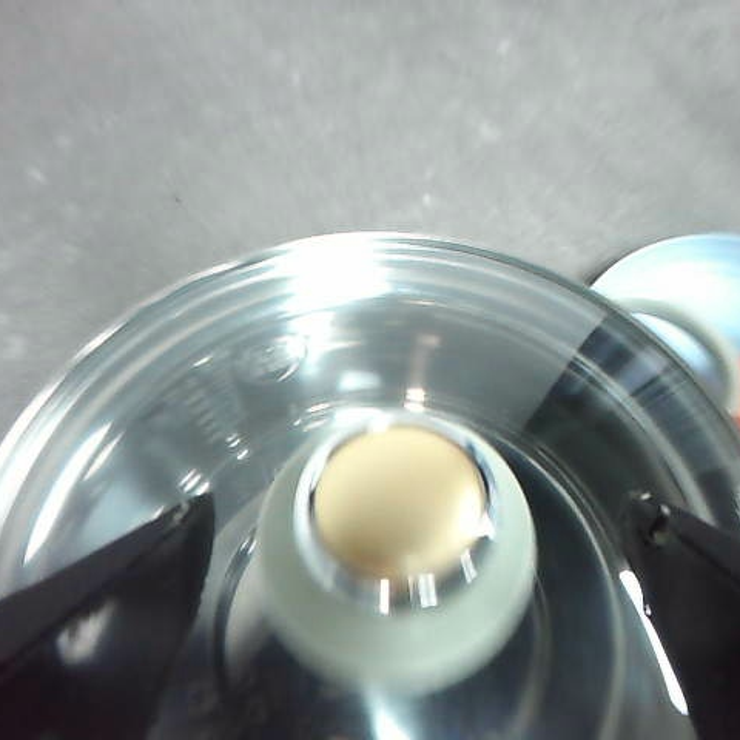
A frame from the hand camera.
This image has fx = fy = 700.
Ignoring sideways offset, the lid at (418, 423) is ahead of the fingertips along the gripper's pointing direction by 1.4in.
